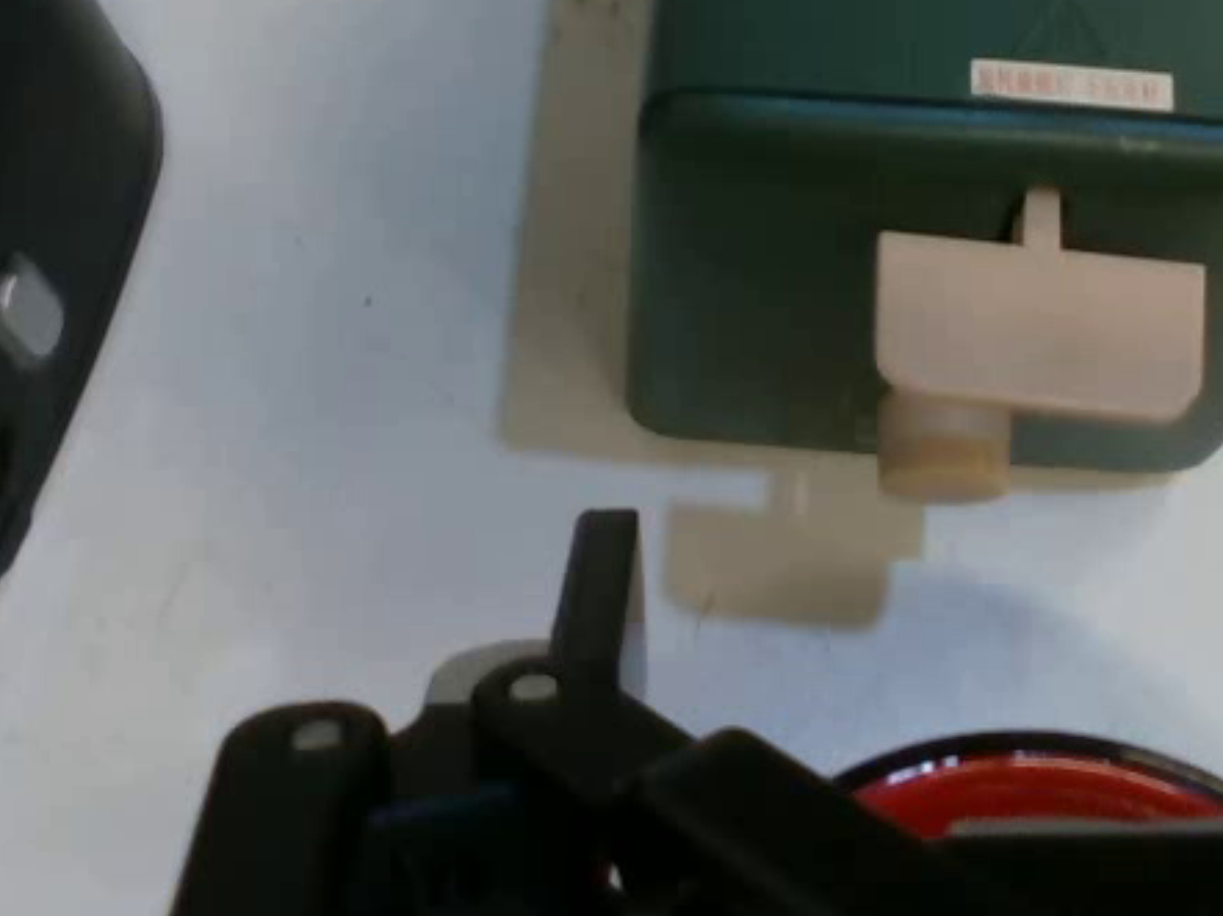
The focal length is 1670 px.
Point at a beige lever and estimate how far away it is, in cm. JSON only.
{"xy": [1036, 325], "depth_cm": 25.3}
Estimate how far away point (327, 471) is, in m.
0.39
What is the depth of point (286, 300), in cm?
40.8
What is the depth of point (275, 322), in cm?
40.5
